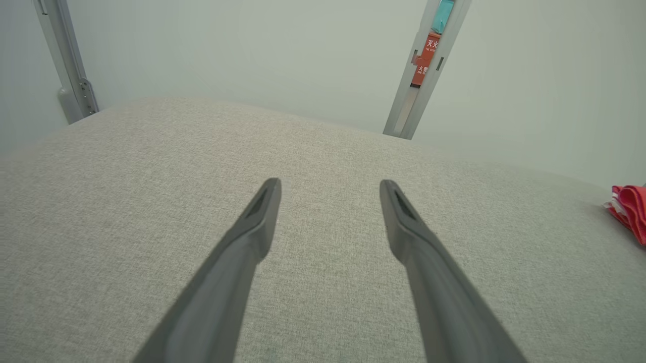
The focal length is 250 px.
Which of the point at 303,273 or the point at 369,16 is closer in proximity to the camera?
the point at 303,273

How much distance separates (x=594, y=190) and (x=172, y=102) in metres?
0.833

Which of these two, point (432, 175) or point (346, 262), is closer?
point (346, 262)

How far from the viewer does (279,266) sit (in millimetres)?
207

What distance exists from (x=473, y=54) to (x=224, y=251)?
0.801m

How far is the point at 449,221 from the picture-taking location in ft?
0.942

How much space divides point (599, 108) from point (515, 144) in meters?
0.256

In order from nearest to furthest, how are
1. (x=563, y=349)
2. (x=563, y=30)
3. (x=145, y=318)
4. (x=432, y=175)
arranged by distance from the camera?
(x=145, y=318), (x=563, y=349), (x=432, y=175), (x=563, y=30)

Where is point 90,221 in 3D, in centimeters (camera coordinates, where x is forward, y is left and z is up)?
(20.8, 21.0, -4.5)

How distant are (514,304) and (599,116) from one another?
0.904 meters

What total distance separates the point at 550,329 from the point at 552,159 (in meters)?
0.861

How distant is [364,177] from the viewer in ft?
1.076

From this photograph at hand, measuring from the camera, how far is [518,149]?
31.52 inches

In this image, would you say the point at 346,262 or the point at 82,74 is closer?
the point at 346,262

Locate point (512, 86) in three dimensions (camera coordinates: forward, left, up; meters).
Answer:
(0.692, -0.536, 0.245)

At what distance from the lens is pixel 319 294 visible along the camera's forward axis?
0.638ft

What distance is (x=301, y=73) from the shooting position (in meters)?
0.712

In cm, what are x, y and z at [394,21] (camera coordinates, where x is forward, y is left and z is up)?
(62.7, -17.8, 38.7)

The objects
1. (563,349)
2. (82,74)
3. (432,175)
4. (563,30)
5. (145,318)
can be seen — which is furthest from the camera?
(82,74)

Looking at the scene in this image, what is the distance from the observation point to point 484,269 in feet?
0.786

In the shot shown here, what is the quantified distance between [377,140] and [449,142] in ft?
1.537

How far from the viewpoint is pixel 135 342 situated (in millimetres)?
150

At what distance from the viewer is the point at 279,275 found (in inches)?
7.91
